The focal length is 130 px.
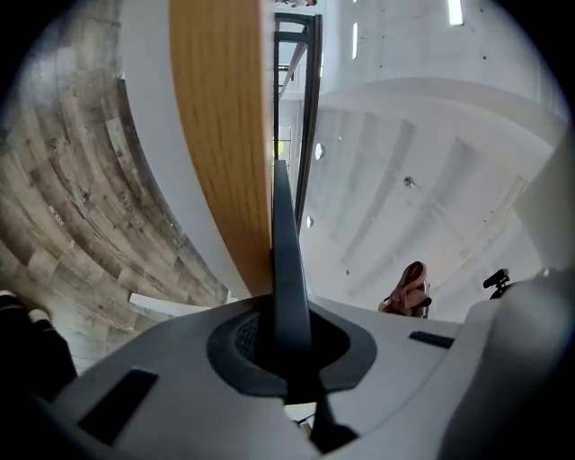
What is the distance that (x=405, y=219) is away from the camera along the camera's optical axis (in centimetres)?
256.7

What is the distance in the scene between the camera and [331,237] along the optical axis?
6447 millimetres

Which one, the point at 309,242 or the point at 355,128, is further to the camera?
the point at 309,242

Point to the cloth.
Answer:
(411, 290)

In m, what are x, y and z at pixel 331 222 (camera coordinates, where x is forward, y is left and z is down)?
(6.268, -2.084, -0.282)

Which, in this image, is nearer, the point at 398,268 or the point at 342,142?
the point at 398,268

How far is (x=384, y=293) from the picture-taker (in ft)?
10.283

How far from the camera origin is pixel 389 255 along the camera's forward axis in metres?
3.077

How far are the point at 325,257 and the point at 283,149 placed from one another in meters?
6.332

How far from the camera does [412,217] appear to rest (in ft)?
7.725

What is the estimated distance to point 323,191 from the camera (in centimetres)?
672.8

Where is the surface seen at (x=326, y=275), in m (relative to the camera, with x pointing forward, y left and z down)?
(5.892, -1.801, 2.150)

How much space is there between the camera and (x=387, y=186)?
306.0 cm

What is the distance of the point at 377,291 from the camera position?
3.393m

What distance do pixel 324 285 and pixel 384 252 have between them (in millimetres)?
3239

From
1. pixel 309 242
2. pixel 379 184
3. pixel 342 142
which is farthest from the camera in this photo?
pixel 309 242

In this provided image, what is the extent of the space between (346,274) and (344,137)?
5.665m

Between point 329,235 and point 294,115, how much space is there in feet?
21.600
